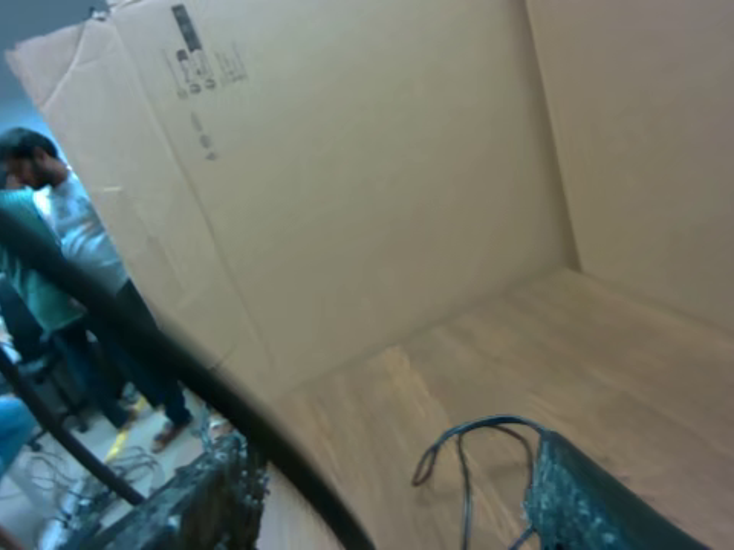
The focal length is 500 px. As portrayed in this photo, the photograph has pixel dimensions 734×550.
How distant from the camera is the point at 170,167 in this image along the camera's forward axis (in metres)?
0.82

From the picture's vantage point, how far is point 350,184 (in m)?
0.89

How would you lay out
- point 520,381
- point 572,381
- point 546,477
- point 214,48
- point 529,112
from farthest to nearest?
1. point 529,112
2. point 214,48
3. point 520,381
4. point 572,381
5. point 546,477

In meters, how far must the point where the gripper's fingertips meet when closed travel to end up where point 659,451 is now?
0.52

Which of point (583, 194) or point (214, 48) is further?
point (583, 194)

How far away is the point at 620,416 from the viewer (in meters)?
0.56

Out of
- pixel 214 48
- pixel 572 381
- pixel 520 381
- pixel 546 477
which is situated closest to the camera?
pixel 546 477

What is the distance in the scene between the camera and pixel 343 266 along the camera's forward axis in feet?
3.02

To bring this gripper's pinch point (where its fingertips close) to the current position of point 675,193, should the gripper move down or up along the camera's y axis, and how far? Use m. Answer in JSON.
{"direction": "up", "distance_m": 0.144}

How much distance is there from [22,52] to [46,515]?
2560 millimetres

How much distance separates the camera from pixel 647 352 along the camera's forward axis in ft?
2.12

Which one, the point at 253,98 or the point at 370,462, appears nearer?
the point at 370,462

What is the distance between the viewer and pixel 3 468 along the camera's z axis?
67.70 inches

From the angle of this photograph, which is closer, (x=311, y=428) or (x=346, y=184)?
(x=311, y=428)

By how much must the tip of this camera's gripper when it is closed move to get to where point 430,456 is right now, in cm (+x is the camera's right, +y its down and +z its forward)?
(7.5, 19.8, 53.5)

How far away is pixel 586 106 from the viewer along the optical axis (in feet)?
2.44

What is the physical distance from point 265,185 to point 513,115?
47.1 cm

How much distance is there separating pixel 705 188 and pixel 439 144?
448 millimetres

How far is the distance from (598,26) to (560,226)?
41.6cm

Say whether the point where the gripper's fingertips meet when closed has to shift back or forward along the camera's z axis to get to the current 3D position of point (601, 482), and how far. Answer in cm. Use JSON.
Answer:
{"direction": "back", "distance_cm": 2.6}

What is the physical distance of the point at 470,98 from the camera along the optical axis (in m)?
0.88

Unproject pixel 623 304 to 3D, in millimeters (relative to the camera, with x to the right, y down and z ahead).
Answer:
(420, 49, 781)

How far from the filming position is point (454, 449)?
0.62 m

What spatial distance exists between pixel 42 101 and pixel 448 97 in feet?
2.10

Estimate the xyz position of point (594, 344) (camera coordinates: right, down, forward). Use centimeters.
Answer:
(33.9, 10.4, 71.4)

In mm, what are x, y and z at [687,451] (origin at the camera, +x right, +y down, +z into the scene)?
(328, 181, 481)

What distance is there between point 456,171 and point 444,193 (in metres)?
0.05
